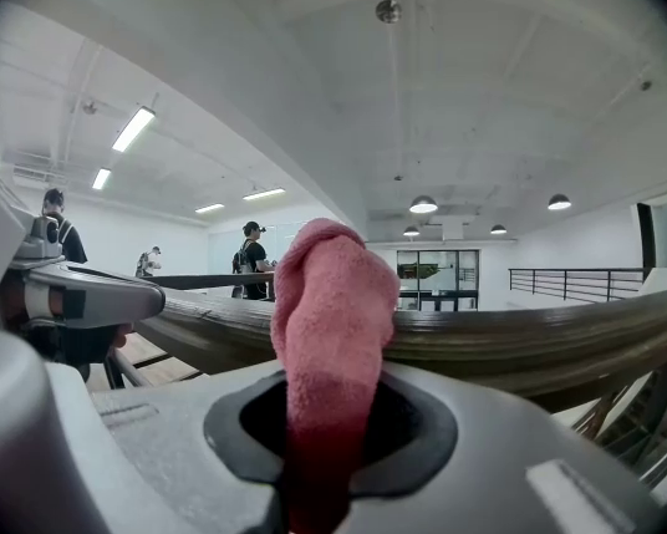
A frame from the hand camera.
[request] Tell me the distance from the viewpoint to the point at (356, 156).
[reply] 3639 mm
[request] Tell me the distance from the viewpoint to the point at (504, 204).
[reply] 4749 mm
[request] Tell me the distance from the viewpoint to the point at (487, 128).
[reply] 2327 mm
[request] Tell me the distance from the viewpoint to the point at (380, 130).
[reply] 2876 mm
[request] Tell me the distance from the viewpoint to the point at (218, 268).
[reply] 5992 mm
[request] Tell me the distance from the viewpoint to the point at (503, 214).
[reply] 5194 mm
